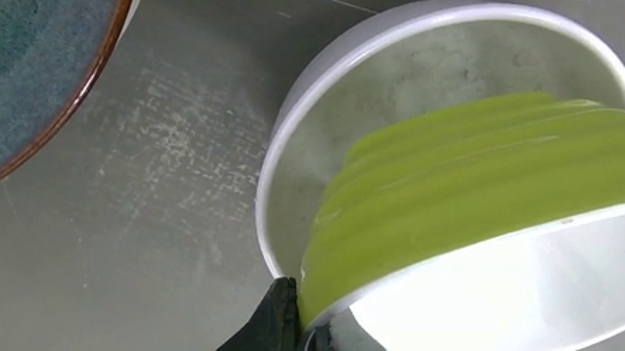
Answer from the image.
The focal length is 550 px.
On which side, left or right, of the fingers is the teal plate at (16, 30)?
Answer: Hmm, left.
Determine if the white bowl at (419, 58) is positioned left of the end effector.
Answer: no
In gripper-forward terms, how far away is the white bowl at (419, 58) from the tips?
Answer: Looks like 7.0 centimetres.
How far should I advance the hand so its fingertips are level with the teal plate?
Answer: 4.0 centimetres or so.
